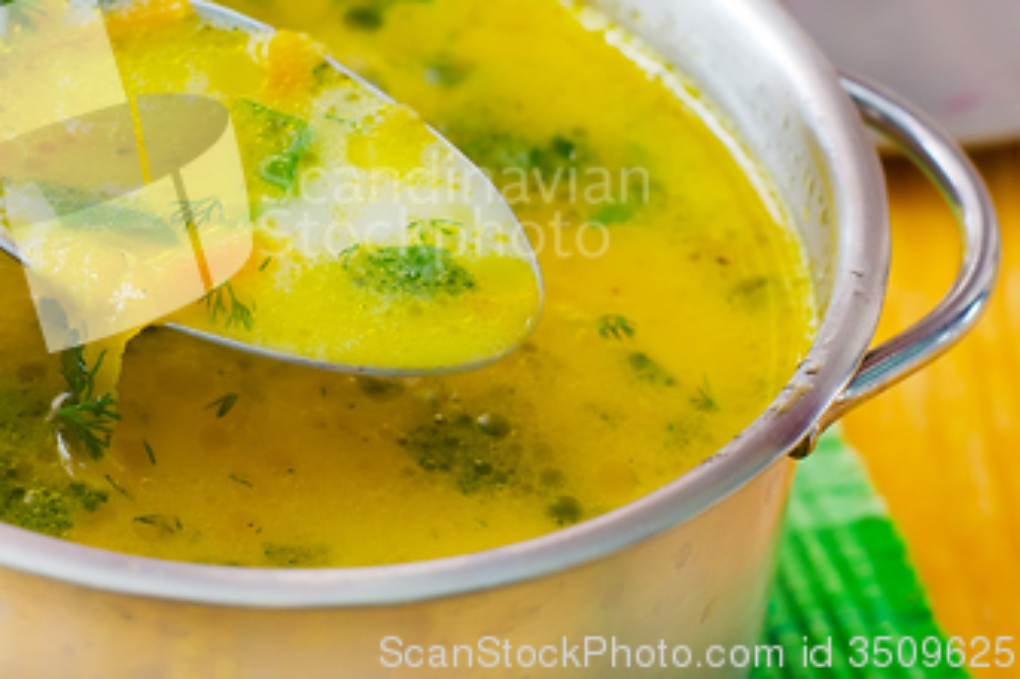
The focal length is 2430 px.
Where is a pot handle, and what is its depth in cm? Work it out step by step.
Pixel: (966, 272)
Edge pixels: (805, 455), (939, 129)
Span in pixels = √((939 - 805)² + (455 - 129)²) = 352 px
Physical span ≈ 4.3 cm
Depth = focal length × physical span / span in pixels = 2430 × 4.3 / 352 = 29.7 cm
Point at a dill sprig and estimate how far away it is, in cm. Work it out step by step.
Pixel: (86, 406)
Edge pixels: (74, 348), (95, 458)
Span in pixels = √((95 - 74)² + (458 - 348)²) = 112 px
Physical span ≈ 1.4 cm
Depth = focal length × physical span / span in pixels = 2430 × 1.4 / 112 = 30.4 cm
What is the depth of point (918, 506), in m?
0.363
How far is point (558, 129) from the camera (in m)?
0.354
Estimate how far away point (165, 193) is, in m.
0.312
